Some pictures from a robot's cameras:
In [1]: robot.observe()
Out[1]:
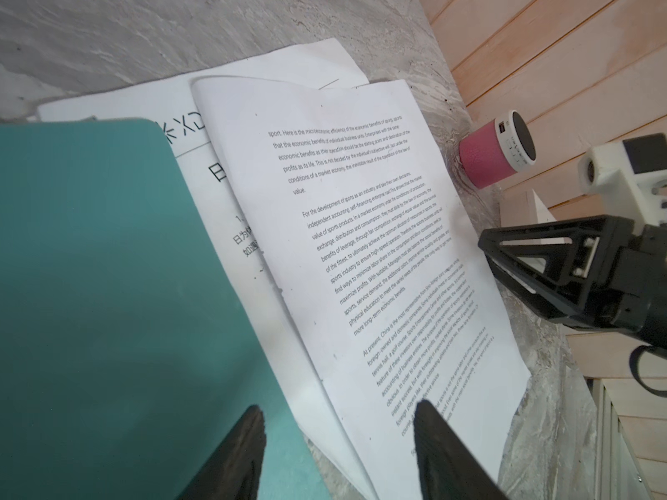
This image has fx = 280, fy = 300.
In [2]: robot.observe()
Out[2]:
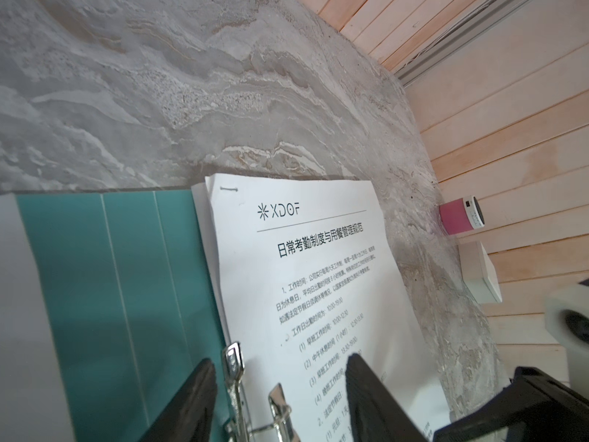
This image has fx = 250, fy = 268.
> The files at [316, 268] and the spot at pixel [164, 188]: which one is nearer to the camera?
Weighing the files at [316, 268] against the spot at pixel [164, 188] for camera distance, the nearer is the spot at pixel [164, 188].
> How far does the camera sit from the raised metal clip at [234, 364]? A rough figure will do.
The distance from the camera to the raised metal clip at [234, 364] comes out to 10cm.
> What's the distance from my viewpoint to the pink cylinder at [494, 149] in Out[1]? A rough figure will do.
Looking through the camera, the pink cylinder at [494, 149] in Out[1] is about 30cm away.
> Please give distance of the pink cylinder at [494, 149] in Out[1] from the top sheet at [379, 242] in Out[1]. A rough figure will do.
Going straight from the pink cylinder at [494, 149] in Out[1] to the top sheet at [379, 242] in Out[1] covers 20cm.
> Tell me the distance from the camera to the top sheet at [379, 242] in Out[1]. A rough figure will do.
Seen from the camera, the top sheet at [379, 242] in Out[1] lies at a depth of 20cm.
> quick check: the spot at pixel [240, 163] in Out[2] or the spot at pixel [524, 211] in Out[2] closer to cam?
Of the spot at pixel [240, 163] in Out[2] and the spot at pixel [524, 211] in Out[2], the camera is closer to the spot at pixel [240, 163] in Out[2].
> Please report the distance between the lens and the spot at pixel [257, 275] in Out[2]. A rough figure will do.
The spot at pixel [257, 275] in Out[2] appears at a camera distance of 14cm.
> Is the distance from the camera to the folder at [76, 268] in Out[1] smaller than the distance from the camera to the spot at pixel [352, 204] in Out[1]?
yes
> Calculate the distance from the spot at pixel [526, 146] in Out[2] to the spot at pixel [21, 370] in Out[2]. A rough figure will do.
The spot at pixel [526, 146] in Out[2] and the spot at pixel [21, 370] in Out[2] are 76cm apart.
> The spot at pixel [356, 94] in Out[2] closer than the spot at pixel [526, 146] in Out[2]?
yes
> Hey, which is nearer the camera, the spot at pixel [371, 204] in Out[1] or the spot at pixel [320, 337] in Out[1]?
In the comparison between the spot at pixel [371, 204] in Out[1] and the spot at pixel [320, 337] in Out[1], the closer to the camera is the spot at pixel [320, 337] in Out[1].
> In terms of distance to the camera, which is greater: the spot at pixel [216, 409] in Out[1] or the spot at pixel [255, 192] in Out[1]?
From the camera's viewpoint, the farther of the spot at pixel [216, 409] in Out[1] and the spot at pixel [255, 192] in Out[1] is the spot at pixel [255, 192] in Out[1].
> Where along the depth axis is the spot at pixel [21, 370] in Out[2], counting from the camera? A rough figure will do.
The spot at pixel [21, 370] in Out[2] has a depth from the camera of 7cm.
